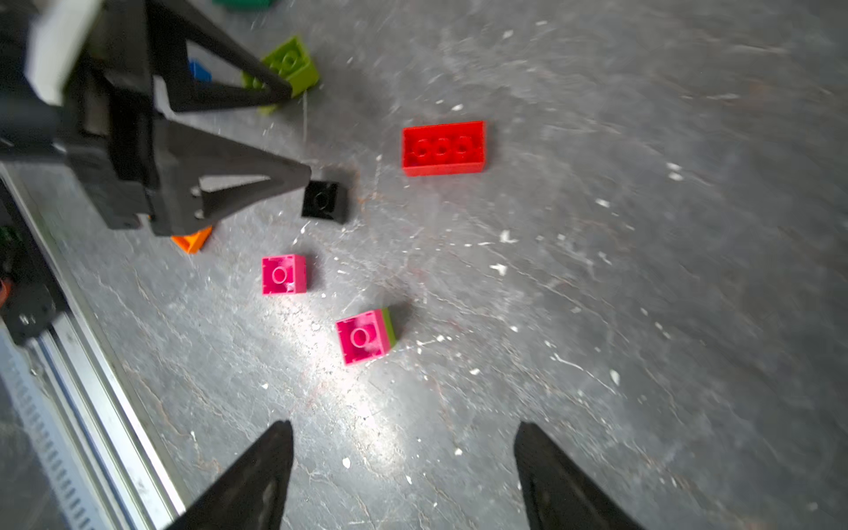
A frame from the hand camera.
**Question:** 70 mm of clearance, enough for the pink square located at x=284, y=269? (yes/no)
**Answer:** Yes

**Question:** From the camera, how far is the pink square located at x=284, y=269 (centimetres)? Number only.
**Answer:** 25.3

